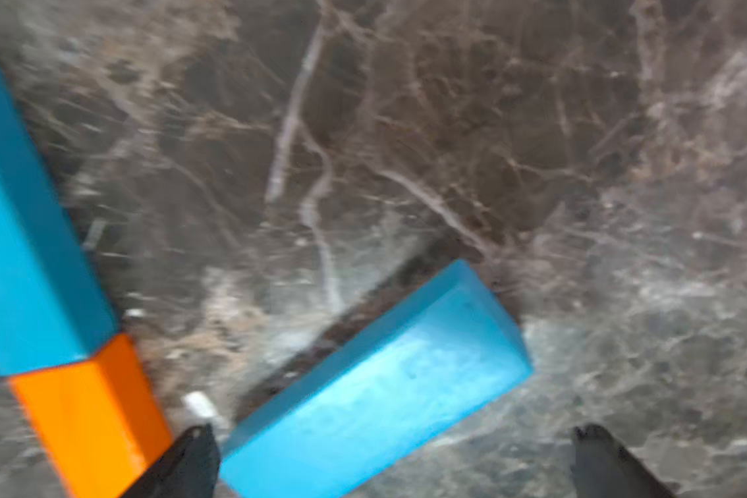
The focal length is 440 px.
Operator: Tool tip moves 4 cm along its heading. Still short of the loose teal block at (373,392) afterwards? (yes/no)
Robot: no
